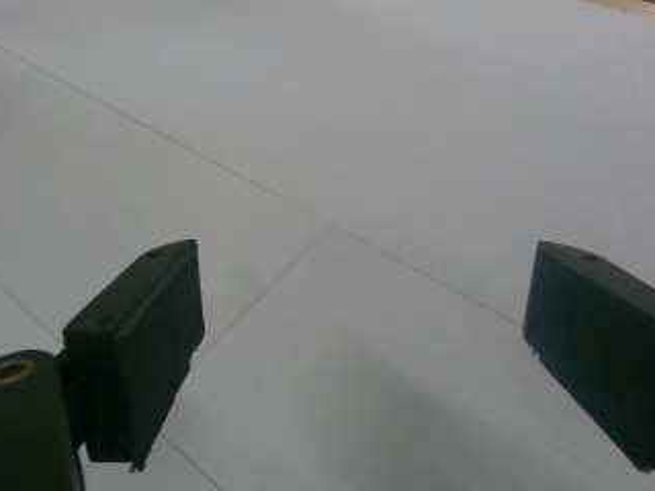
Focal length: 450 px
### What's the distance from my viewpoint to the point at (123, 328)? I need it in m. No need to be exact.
It's about 0.07 m away.

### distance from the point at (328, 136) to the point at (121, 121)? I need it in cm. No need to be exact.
The distance is about 10 cm.

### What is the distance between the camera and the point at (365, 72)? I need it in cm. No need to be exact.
Looks like 25 cm.

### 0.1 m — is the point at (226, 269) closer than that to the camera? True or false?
False.

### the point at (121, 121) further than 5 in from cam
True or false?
True.

